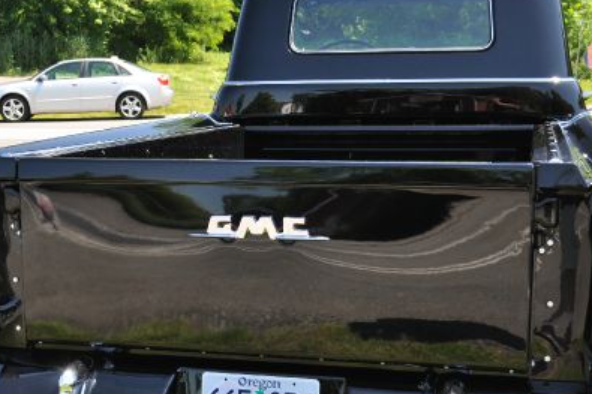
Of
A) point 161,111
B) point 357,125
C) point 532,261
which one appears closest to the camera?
point 532,261

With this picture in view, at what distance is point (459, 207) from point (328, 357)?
0.58 meters

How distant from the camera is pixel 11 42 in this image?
1245 inches

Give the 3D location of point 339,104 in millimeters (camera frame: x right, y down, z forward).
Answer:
(209, -447, 4158)

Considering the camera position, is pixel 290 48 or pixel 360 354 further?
pixel 290 48

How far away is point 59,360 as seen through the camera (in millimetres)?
2735

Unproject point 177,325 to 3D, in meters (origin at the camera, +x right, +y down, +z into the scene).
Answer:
(-0.36, 0.39, 2.58)

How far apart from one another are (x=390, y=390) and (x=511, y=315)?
404 millimetres

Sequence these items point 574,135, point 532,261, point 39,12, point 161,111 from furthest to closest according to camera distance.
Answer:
point 39,12 > point 161,111 > point 574,135 > point 532,261

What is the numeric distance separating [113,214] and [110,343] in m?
0.41

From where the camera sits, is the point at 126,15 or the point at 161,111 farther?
the point at 126,15

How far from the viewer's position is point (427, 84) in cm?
408

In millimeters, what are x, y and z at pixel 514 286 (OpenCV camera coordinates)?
(596, 245, 2334)

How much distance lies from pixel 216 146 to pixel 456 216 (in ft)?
6.53

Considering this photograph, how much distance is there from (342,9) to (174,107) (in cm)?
1901

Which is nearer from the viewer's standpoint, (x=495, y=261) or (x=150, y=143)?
(x=495, y=261)

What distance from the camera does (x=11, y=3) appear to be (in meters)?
32.6

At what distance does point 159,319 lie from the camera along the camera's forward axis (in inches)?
102

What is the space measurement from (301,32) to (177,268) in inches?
87.0

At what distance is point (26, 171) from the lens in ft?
8.64

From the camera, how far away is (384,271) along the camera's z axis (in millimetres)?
2403

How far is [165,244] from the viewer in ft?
8.38

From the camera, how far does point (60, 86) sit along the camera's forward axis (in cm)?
1973
